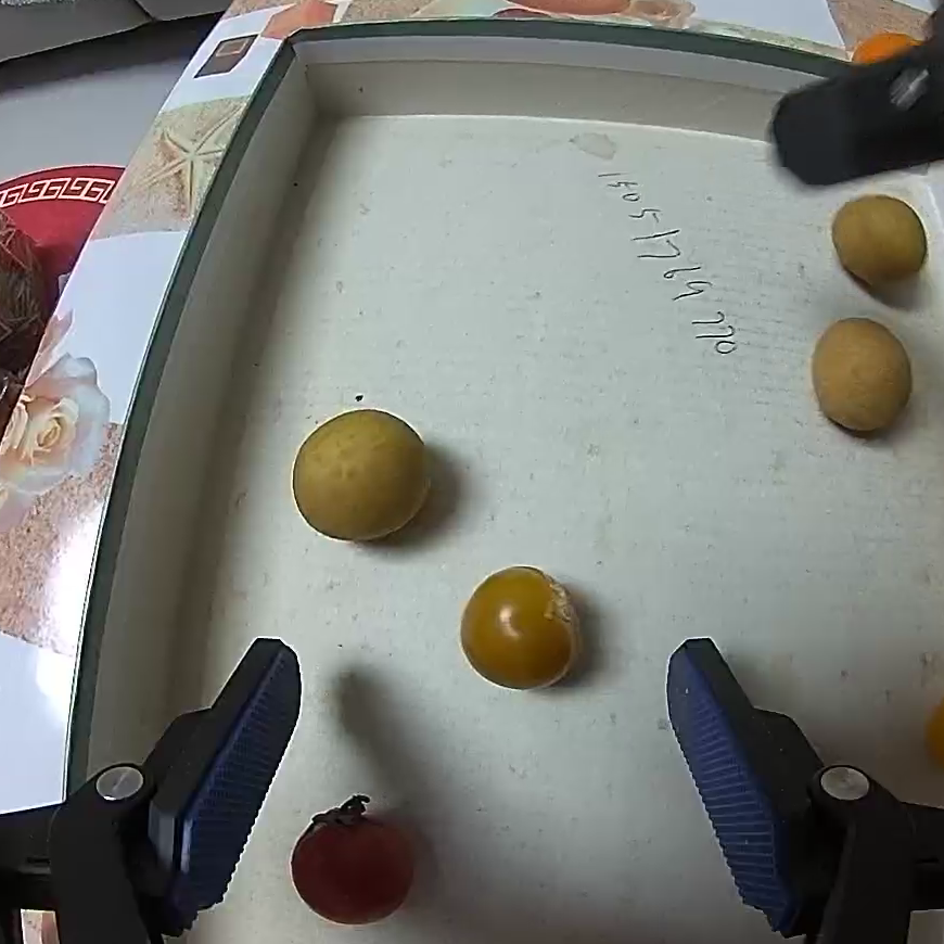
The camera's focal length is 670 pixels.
Operator: To crop the yellow tomato at pixel column 518, row 626 out of the photo while keeping the red tomato at pixel column 353, row 863, which edge should you trim from: bottom or top?
Robot: Top.
Operator: If the yellow tomato at pixel column 518, row 626 and the red tomato at pixel column 353, row 863 traded places, would the red tomato at pixel column 353, row 863 then be on the right or left of the yellow tomato at pixel column 518, row 626 in the photo?
Robot: Right.
Operator: If you nudge a selection box from the yellow tomato at pixel column 518, row 626 to the red tomato at pixel column 353, row 863 on this image using arrow keys, do you press right or left?
Robot: Left.
